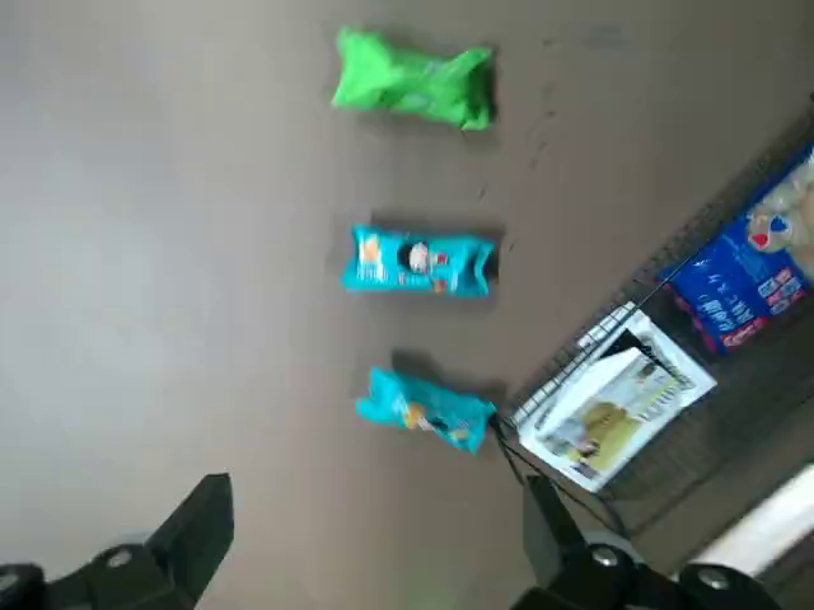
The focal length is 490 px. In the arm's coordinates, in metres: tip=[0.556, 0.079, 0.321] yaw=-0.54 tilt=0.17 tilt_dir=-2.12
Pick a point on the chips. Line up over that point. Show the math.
Chips: pixel (420, 266)
Spot straight below the gripper: (400, 280)
Error right in the picture ≈ 0.017 m
Error up in the picture ≈ 0.013 m
Picture right, in the arm's axes = (cos(yaw), sin(yaw)) = (cos(-0.54), sin(-0.54)) = (0.858, -0.514)
Picture up, in the arm's axes = (-sin(yaw), cos(yaw)) = (0.514, 0.858)
Move = error right × picture right + error up × picture up = 0.017 × (0.858, -0.514) + 0.013 × (0.514, 0.858) = (0.021, 0.002) m
New position = tip + move = (0.556, 0.079) + (0.021, 0.002) = (0.577, 0.081) m
Length of the move = √(0.021² + 0.002²) = 0.021 m
Lined up already (within 0.02 m)? 0.021 ≥ 0.02, so no
